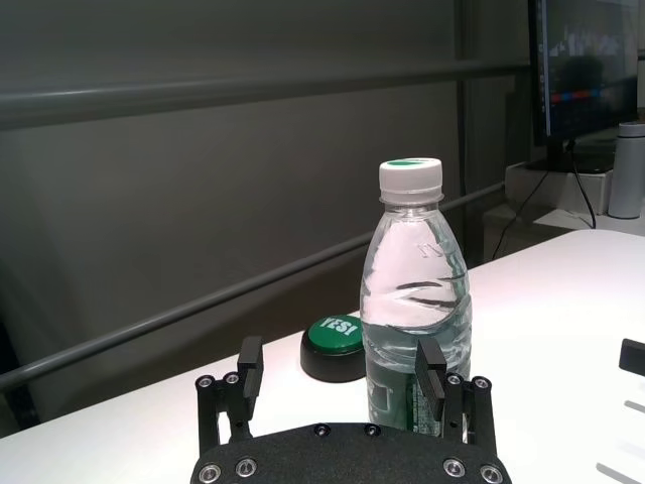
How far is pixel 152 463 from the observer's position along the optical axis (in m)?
0.322

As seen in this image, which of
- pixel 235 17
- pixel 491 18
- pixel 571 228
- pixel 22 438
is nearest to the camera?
pixel 22 438

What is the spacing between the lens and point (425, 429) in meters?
0.226

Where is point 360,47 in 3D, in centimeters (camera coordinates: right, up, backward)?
(10.5, 49.4, -100.3)

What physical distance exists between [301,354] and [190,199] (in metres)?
0.535

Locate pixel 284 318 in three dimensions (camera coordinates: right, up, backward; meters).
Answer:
(-0.092, -0.203, -1.050)

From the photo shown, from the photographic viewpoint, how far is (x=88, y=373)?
796 millimetres

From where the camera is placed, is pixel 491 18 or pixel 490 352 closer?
pixel 490 352

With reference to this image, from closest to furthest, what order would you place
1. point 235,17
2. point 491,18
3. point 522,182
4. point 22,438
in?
point 22,438
point 235,17
point 522,182
point 491,18

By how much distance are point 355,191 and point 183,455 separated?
85.4cm

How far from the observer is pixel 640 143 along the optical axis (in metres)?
0.883

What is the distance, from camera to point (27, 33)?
632 millimetres

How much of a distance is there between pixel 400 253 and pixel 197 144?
71.3 cm

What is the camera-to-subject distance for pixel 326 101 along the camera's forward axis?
0.977m

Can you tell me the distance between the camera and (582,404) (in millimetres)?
326

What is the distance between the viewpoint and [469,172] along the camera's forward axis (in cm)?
136.6

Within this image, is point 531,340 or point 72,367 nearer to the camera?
point 531,340

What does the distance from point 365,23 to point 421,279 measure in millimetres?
981

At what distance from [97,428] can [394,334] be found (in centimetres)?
31.9

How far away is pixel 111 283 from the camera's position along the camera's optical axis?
780mm

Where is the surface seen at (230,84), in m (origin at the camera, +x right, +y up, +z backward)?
(-0.140, 0.248, -0.620)

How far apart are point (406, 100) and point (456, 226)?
1.566 feet

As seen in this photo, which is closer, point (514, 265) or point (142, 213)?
point (514, 265)
